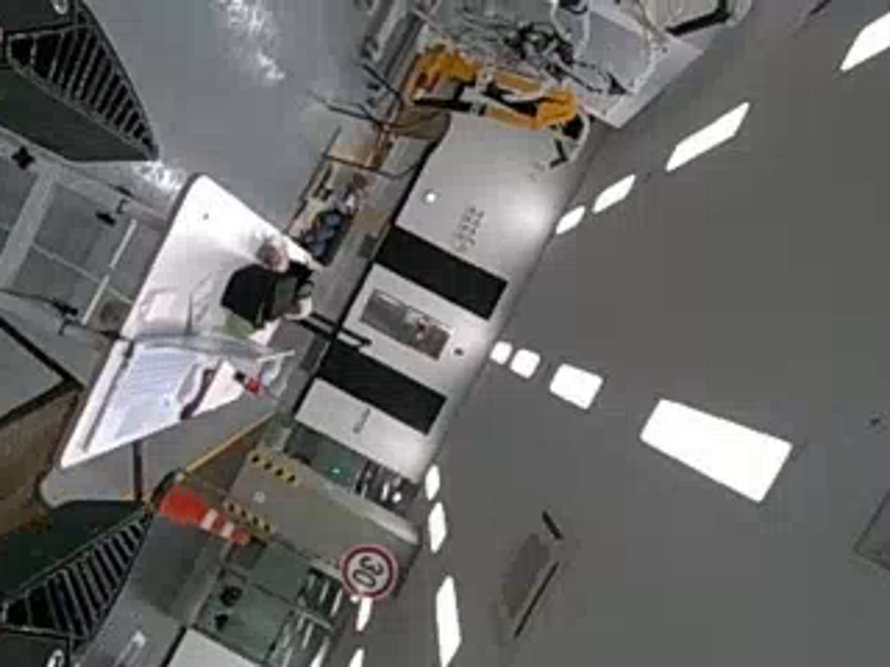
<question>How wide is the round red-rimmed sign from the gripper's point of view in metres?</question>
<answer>0.5 m</answer>
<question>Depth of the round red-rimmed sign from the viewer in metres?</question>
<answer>5.1 m</answer>
